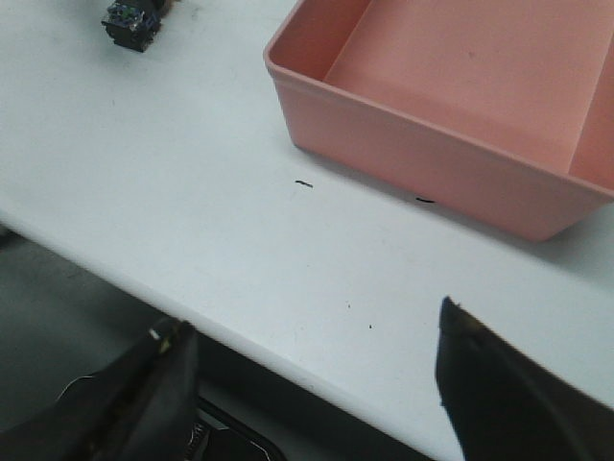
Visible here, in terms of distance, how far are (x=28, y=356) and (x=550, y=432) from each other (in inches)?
50.72

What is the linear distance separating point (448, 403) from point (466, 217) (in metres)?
0.281

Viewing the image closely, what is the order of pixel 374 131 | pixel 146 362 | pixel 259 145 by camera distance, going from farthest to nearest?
pixel 259 145
pixel 374 131
pixel 146 362

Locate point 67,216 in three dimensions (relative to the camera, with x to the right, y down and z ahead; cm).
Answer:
(-18.9, -0.2, 38.1)

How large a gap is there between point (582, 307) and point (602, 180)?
3.65 inches

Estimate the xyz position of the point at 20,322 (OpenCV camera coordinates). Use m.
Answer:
(-0.687, 0.249, 1.156)

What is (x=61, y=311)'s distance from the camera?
116.0cm

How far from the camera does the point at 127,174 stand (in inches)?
15.57

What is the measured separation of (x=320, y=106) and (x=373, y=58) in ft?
0.466

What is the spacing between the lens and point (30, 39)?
0.460m

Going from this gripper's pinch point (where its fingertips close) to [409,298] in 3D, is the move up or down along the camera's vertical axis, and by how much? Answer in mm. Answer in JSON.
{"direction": "down", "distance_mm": 26}

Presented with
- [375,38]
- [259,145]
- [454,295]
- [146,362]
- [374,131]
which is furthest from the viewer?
[375,38]

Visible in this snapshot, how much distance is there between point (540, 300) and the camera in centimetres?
34.1

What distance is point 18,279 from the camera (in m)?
1.200

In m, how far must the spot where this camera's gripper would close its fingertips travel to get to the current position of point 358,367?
0.224

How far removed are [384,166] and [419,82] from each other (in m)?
0.112

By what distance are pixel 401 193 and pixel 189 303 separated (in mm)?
185

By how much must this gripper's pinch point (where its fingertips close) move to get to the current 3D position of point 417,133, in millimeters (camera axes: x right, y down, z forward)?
(69, -86, 181)

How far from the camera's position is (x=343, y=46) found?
0.441 metres

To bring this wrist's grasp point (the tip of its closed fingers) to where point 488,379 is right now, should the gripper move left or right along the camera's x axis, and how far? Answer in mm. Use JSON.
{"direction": "right", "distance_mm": 30}

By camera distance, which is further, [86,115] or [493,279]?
[86,115]

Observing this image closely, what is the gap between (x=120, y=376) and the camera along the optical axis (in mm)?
85

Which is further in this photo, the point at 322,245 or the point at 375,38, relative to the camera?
the point at 375,38

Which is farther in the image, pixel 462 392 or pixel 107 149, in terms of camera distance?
pixel 107 149

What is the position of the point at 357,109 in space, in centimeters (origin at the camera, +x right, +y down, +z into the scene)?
(3.5, -7.1, 30.6)

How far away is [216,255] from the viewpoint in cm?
36.4

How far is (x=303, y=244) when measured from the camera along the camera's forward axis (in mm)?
365
